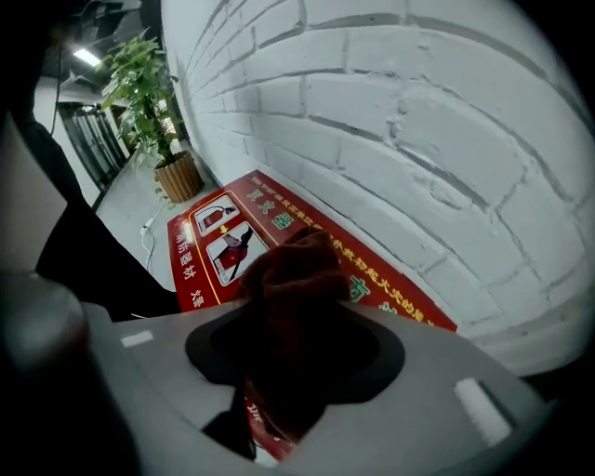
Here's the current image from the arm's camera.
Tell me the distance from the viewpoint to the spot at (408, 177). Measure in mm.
111 millimetres
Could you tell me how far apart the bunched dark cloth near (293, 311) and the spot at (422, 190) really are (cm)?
16 centimetres
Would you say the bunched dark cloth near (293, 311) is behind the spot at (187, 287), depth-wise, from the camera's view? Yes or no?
no
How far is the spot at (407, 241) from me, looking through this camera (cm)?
15 centimetres
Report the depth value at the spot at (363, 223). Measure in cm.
19 centimetres
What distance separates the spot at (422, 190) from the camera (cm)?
11 centimetres
